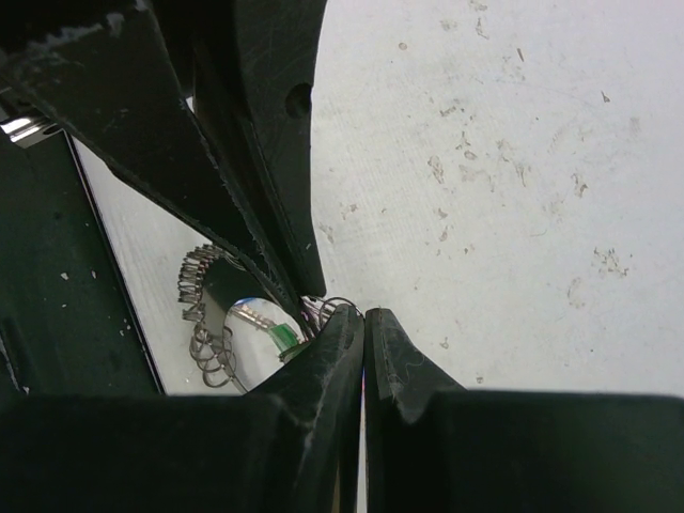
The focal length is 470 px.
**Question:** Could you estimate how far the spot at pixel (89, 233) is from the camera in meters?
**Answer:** 0.281

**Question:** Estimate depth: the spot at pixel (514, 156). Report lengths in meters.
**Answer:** 0.368

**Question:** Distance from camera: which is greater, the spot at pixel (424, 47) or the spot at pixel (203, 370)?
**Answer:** spot at pixel (424, 47)

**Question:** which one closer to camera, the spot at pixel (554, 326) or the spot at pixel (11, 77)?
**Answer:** spot at pixel (11, 77)

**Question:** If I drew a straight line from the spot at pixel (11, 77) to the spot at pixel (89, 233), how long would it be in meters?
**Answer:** 0.242

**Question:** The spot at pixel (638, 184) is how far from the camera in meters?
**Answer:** 0.398

